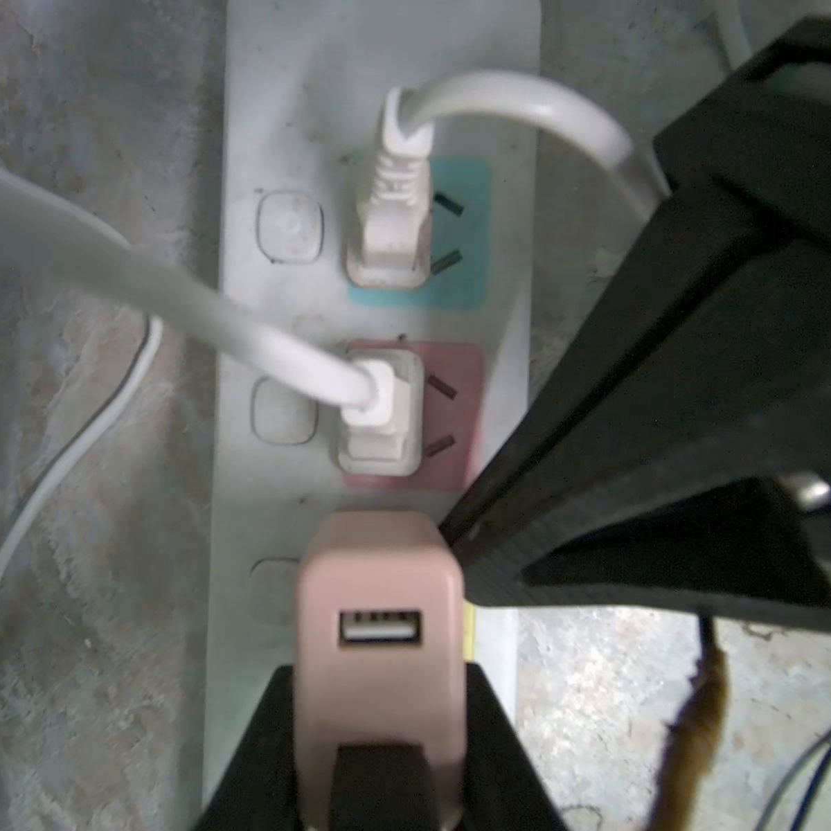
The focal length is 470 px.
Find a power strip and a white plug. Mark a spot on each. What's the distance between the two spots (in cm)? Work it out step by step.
Power strip: pixel (318, 59), depth ≈ 11.1 cm
White plug: pixel (388, 252), depth ≈ 10.4 cm
Offset across the image ≈ 4.8 cm
Depth offset = 11.1 − 10.4 = 0.7 cm
Total distance = √(offset across the image² + depth offset²) = √(4.8² + 0.7²) = 4.9 cm
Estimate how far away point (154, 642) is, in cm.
14.3
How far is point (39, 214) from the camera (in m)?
0.14
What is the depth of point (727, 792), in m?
0.14
